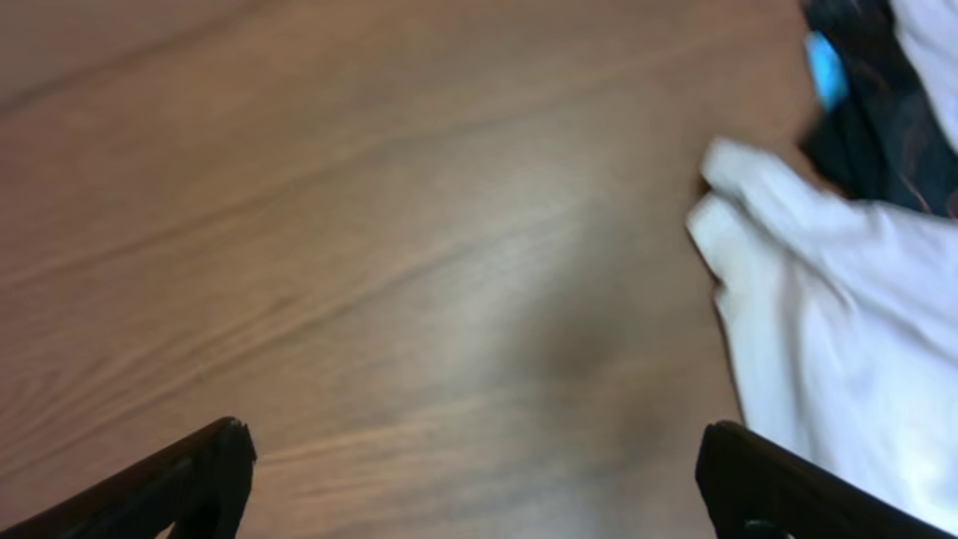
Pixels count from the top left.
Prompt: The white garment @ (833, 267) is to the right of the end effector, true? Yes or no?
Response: Yes.

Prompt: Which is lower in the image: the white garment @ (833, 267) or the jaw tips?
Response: The jaw tips.

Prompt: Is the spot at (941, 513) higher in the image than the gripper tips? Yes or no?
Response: No.

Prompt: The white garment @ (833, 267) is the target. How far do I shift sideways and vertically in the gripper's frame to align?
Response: Right 22.6 cm; down 5.5 cm.

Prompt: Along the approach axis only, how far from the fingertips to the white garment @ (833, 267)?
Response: 20.7 cm.

